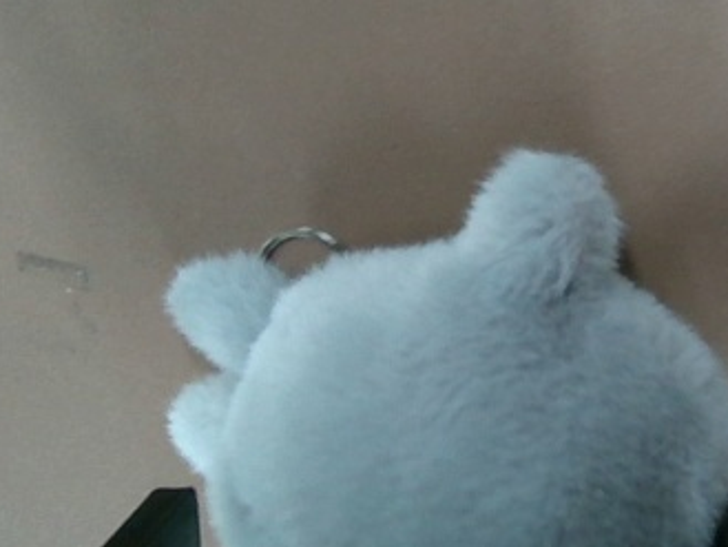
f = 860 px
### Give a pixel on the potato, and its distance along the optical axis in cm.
I can't spot any potato.

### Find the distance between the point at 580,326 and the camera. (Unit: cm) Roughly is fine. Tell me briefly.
The distance between the lens and the point at 580,326 is 13 cm.

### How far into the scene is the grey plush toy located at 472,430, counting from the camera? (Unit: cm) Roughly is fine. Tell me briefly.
The grey plush toy located at 472,430 appears at a camera distance of 12 cm.

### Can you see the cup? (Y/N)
N.

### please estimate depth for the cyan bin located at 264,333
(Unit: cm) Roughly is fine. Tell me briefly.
I can't see the cyan bin here.

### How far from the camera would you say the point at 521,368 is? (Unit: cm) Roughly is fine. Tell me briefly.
From the viewpoint of this photo, the point at 521,368 is 12 cm away.

